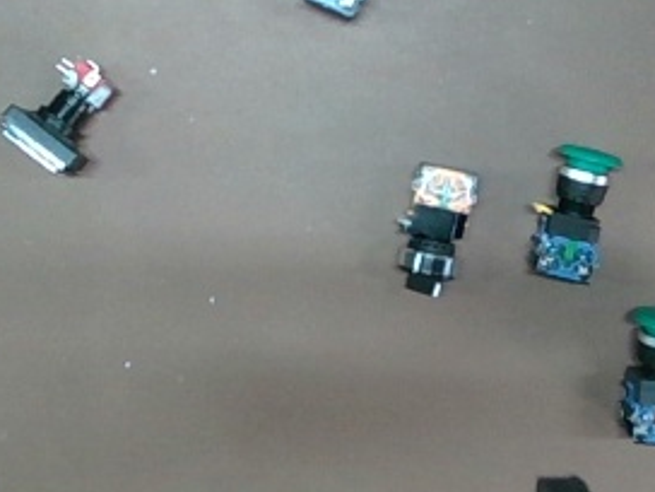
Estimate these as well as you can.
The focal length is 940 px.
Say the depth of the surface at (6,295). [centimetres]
The camera is separated from the surface at (6,295) by 59.3 centimeters.
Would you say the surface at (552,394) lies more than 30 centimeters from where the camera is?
Yes.
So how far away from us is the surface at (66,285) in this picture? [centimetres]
The distance between the lens and the surface at (66,285) is 59.2 centimeters.
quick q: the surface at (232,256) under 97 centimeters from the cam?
Yes.
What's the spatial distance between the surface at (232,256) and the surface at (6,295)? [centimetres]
Between the surface at (232,256) and the surface at (6,295), the distance is 14.6 centimeters.
